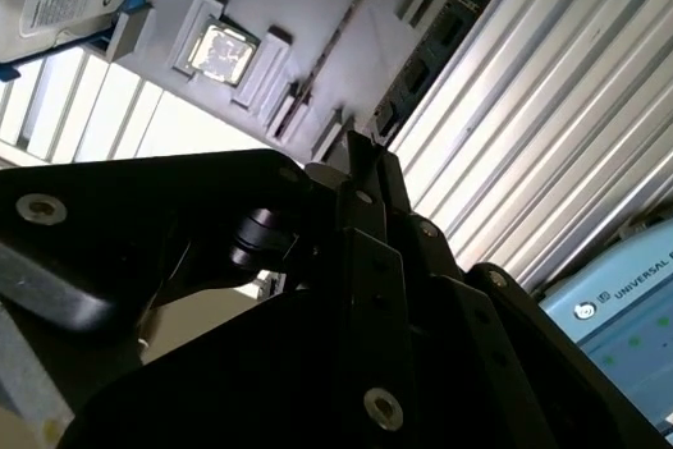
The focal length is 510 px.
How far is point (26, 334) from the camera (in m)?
0.066
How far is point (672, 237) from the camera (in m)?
0.362
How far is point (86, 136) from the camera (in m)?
0.366
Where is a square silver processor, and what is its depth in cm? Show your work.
Position in the image: (223, 51)
Edges: (198, 41), (247, 65)
Span in pixels = √((247 − 198)² + (65 − 41)²) = 55 px
Real span ≈ 3.4 cm
Depth = focal length × real span ÷ span in pixels = 510 × 3.4 ÷ 55 = 31.5 cm
